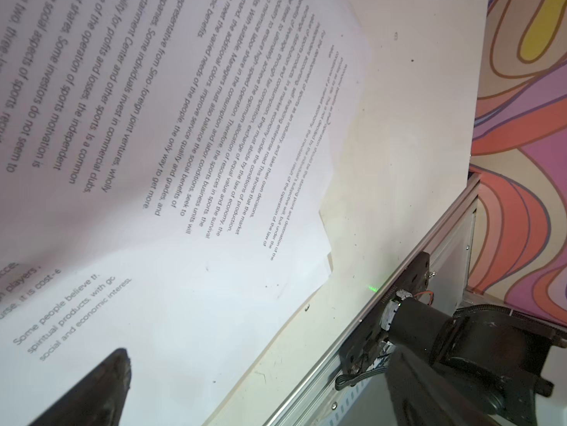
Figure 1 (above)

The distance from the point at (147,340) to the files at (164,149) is 10.2 cm.
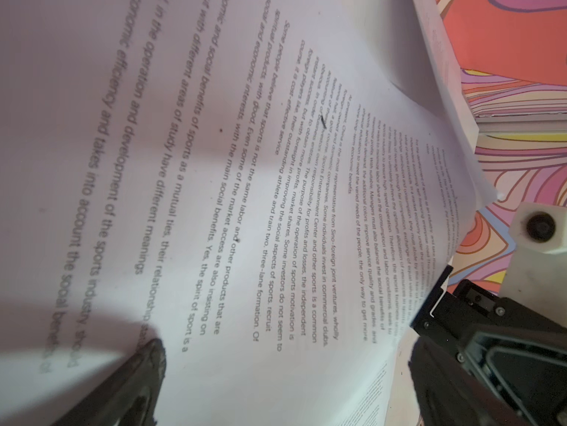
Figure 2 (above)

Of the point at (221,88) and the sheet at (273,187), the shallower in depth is the point at (221,88).
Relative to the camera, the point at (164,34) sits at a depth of 8.2 cm.
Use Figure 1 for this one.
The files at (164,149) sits 12.6 cm from the camera.
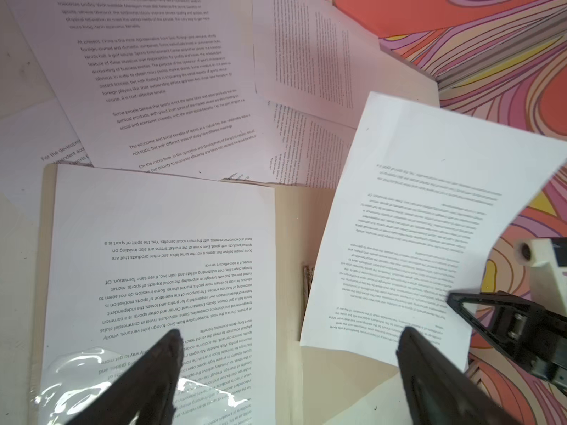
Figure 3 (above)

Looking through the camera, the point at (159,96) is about 25.4 cm away.
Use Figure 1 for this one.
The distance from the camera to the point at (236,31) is 13.9 cm.
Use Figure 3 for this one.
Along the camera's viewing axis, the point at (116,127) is 23.0 cm out.
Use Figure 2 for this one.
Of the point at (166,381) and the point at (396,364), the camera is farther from the point at (396,364).
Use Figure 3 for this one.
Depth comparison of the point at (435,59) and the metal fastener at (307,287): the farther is the point at (435,59).
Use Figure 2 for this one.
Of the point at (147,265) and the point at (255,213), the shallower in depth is the point at (147,265).
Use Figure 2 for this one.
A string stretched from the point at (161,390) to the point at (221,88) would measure 11.6 cm.
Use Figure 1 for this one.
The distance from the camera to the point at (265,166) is 17.2 cm.
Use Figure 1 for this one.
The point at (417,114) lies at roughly 29.7 cm from the camera.
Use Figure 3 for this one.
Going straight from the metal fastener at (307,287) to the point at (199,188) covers 19.3 cm.
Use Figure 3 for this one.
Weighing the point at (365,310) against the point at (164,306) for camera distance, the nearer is the point at (164,306).
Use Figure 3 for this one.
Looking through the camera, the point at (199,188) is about 26.8 cm away.
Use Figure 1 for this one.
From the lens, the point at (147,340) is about 14.2 cm away.
